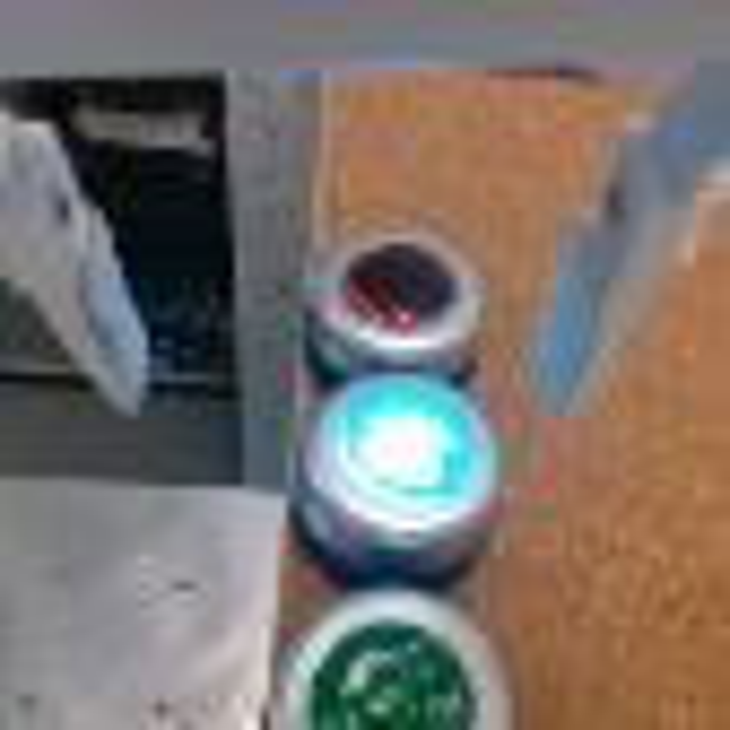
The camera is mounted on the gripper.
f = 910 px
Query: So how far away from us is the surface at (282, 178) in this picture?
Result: about 126.2 cm
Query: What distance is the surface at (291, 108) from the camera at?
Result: about 119.2 cm
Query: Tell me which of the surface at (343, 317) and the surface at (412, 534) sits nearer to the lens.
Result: the surface at (412, 534)
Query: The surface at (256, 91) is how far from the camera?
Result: about 117.6 cm
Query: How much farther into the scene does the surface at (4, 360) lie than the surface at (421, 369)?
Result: about 158.8 cm
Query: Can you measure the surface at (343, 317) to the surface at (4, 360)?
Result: about 175.7 cm
